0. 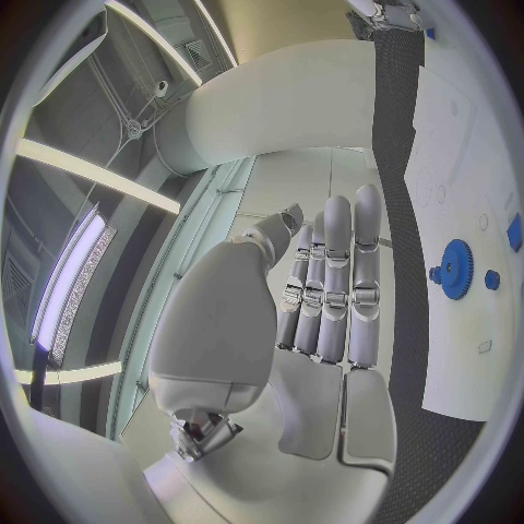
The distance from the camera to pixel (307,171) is 1.48 m.
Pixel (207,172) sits 1.87 m from the camera.
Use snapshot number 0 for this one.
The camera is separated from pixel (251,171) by 1.81 m.
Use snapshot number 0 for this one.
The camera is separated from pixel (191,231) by 1.75 m.
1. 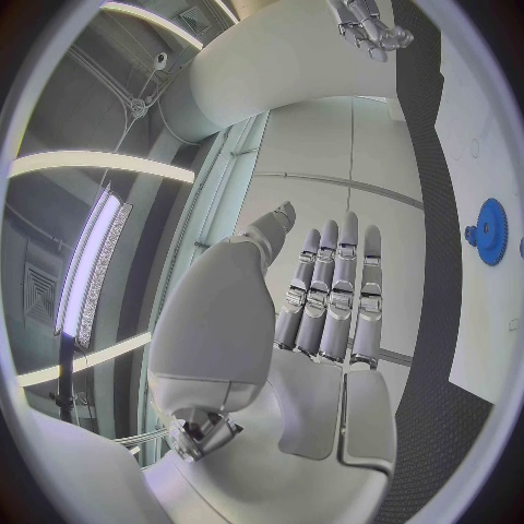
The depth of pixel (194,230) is 1.64 m.
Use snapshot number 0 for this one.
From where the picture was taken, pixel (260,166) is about 1.79 m away.
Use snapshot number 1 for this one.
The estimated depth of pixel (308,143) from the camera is 1.20 m.
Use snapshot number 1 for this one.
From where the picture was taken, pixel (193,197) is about 1.57 m away.
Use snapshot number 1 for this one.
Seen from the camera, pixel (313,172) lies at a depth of 1.09 m.
